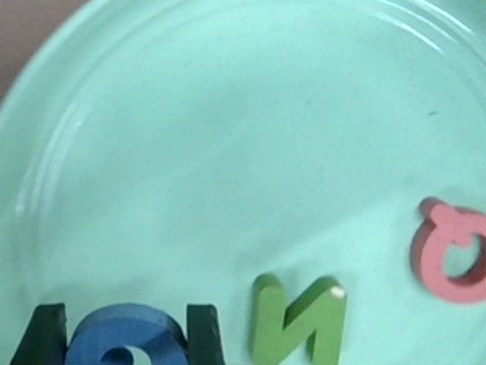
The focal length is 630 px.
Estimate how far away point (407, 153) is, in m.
0.204
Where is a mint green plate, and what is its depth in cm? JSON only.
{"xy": [250, 111], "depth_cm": 20.0}
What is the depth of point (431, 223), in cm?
20.7
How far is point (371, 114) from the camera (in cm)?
20.1
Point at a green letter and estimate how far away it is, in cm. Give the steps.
Location: (315, 318)
Edge pixels: (253, 319), (342, 324)
Apparent size = √((342 - 253)² + (324 - 319)²) = 89 px
Physical size ≈ 3.0 cm
Distance = focal length · physical size / apparent size = 630 · 3.0 / 89 = 21.2 cm
